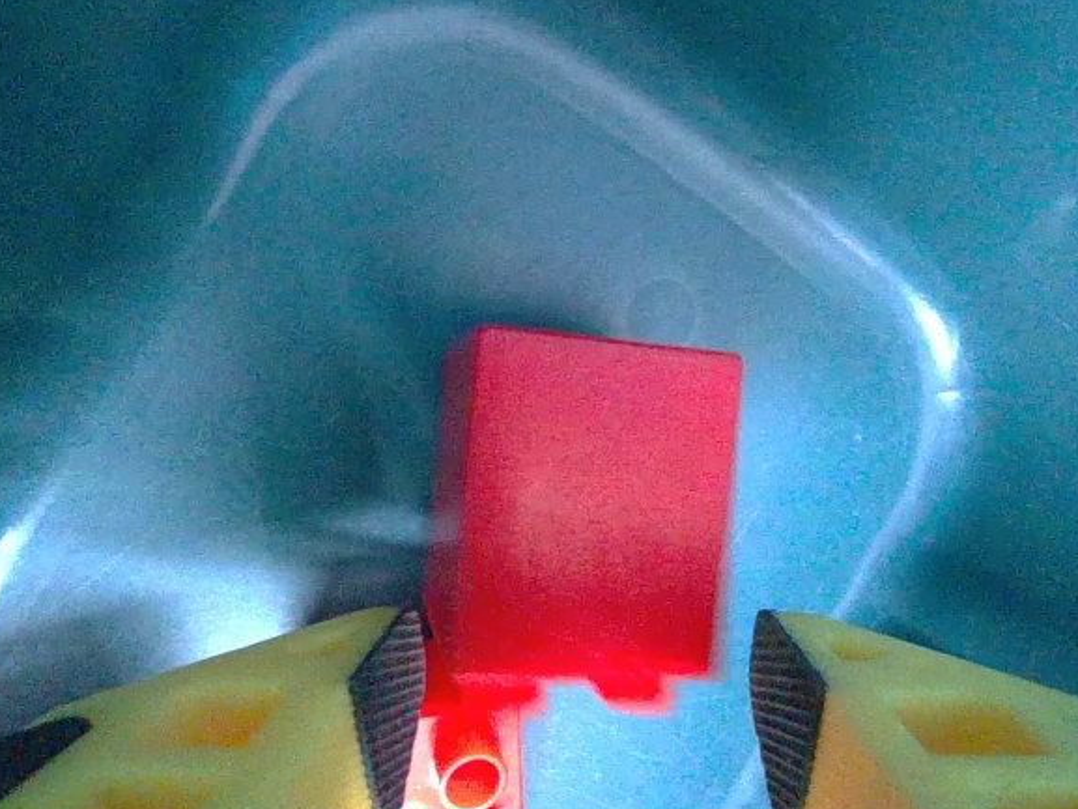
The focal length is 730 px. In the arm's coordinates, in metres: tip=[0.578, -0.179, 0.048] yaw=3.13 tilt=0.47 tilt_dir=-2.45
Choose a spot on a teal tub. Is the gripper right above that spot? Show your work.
Teal tub: at (858, 157)
Going straight down, the gripper lands at: (587, 647)
Gap right in the picture ≈ 0.046 m
Gap up in the picture ≈ 0.064 m
Picture right, in the arm's axes = (cos(yaw), sin(yaw)) = (cos(3.13), sin(3.13)) = (-1.000, 0.012)
Picture up, in the arm's axes = (-sin(yaw), cos(yaw)) = (-0.012, -1.000)
Move = gap right × picture right + gap up × picture up = 0.046 × (-1.000, 0.012) + 0.064 × (-0.012, -1.000) = (-0.047, -0.063) m
New position = tip + move = (0.578, -0.179) + (-0.047, -0.063) = (0.531, -0.242) m
Distance to move = √((-0.047)² + (-0.063)²) = 0.079 m
Lined up (within 0.02 m)? 0.079 ≥ 0.02, so no
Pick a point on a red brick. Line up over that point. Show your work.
Red brick: at (587, 514)
Going straight down, the gripper lands at: (587, 647)
Gap right in the picture ≈ -0.002 m
Gap up in the picture ≈ 0.019 m
Picture right, in the arm's axes = (cos(yaw), sin(yaw)) = (cos(3.13), sin(3.13)) = (-1.000, 0.012)
Picture up, in the arm's axes = (-sin(yaw), cos(yaw)) = (-0.012, -1.000)
Move = gap right × picture right + gap up × picture up = -0.002 × (-1.000, 0.012) + 0.019 × (-0.012, -1.000) = (0.002, -0.019) m
New position = tip + move = (0.578, -0.179) + (0.002, -0.019) = (0.580, -0.198) m
Distance to move = √(0.002² + (-0.019)²) = 0.019 m
Lined up before moving (within 0.02 m)? 0.019 < 0.02, so yes
